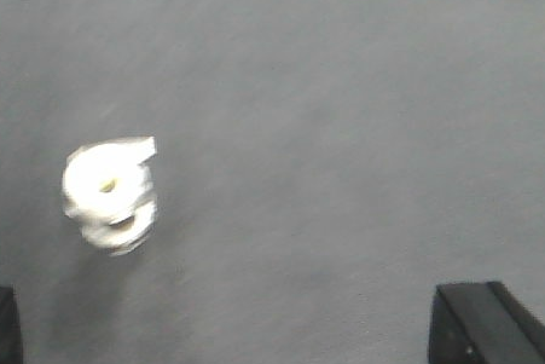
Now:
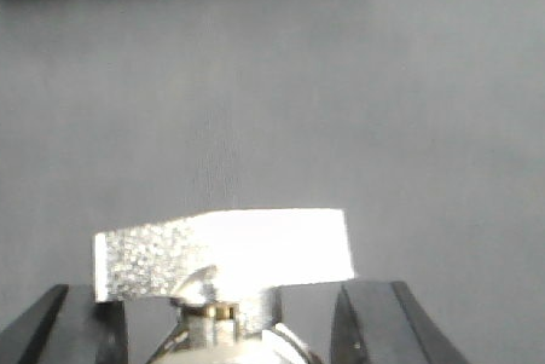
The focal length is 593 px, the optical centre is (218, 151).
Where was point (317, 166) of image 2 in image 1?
out of view
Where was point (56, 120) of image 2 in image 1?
out of view
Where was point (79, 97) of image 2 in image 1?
out of view
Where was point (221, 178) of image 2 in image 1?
out of view
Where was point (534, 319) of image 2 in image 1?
[509, 171]
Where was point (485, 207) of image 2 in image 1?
[484, 44]
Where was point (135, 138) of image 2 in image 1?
out of view
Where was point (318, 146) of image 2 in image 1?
out of view
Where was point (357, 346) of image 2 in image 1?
on the gripper
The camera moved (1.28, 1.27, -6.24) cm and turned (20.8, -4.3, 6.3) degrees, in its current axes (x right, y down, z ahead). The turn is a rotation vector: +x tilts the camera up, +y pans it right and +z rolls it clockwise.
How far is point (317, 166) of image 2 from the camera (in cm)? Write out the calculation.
In image 1: out of view, so can't triangulate
Estimated depth ≈ 58.7 cm
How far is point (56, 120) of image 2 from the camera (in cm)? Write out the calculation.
In image 1: out of view, so can't triangulate
Estimated depth ≈ 66.3 cm
